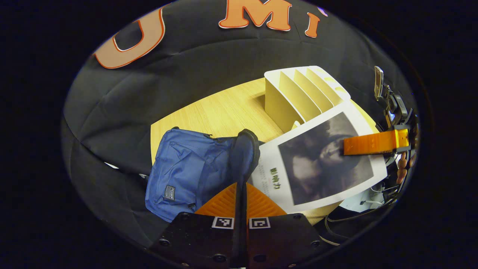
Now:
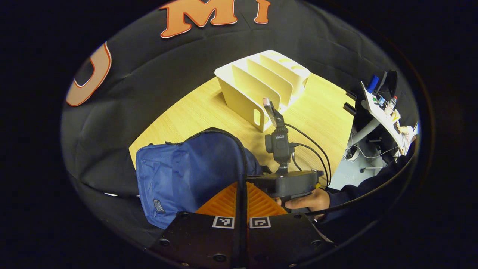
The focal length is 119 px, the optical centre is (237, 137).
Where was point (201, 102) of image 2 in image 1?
[239, 100]
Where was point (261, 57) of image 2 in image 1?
[308, 70]
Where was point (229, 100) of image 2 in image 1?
[269, 105]
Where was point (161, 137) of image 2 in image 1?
[190, 123]
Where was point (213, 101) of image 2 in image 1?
[251, 102]
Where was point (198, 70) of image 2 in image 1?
[242, 68]
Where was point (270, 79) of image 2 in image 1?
[312, 95]
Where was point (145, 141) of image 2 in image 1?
[171, 123]
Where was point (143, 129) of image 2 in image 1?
[171, 111]
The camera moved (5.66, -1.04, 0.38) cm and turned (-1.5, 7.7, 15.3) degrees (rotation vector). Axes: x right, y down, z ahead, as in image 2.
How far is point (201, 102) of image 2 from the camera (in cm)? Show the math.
In image 1: (239, 100)
Lens distortion: too large to triangulate
Depth by eye: about 53.1 cm
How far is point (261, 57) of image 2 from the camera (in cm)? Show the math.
In image 1: (308, 70)
Lens distortion: too large to triangulate
Depth by eye: about 40.2 cm
